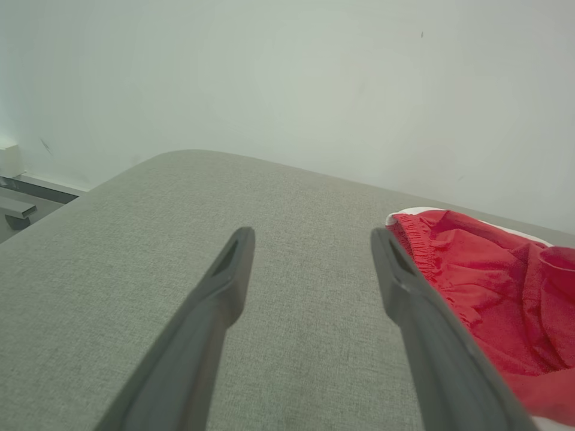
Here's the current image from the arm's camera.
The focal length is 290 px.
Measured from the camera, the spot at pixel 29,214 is 753 mm away.
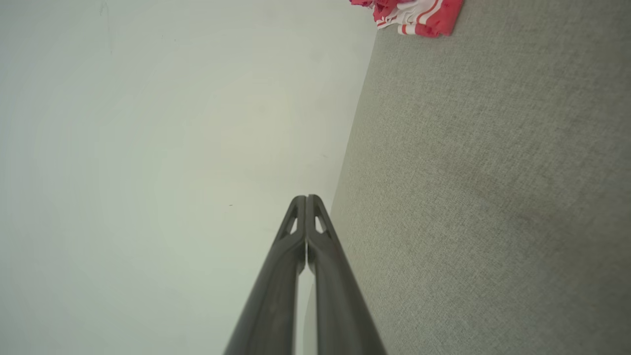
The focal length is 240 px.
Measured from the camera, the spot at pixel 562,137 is 116 mm away.
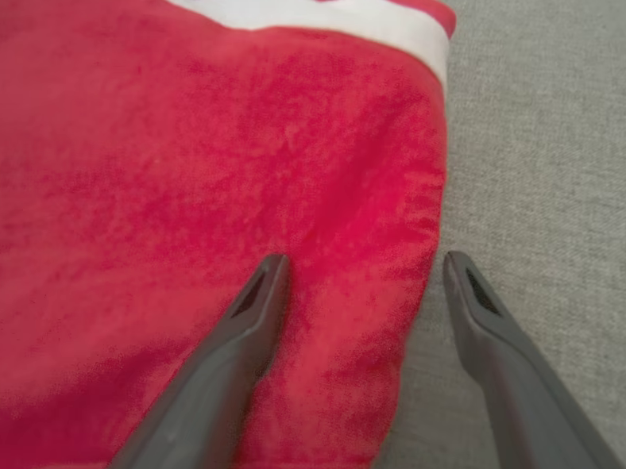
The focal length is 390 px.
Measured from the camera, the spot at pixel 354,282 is 95 mm away.
